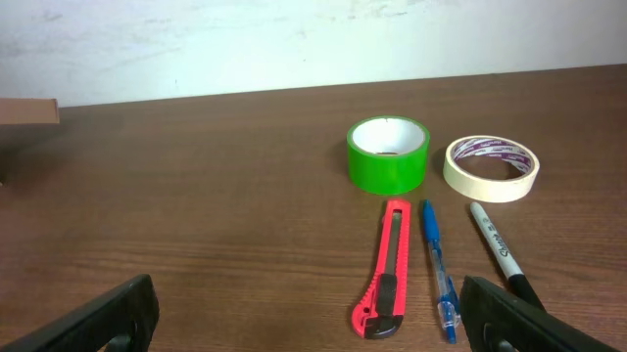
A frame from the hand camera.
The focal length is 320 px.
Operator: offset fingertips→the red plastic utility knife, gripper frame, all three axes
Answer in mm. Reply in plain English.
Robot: Move 52 mm to the right, 121 mm down and 104 mm forward.
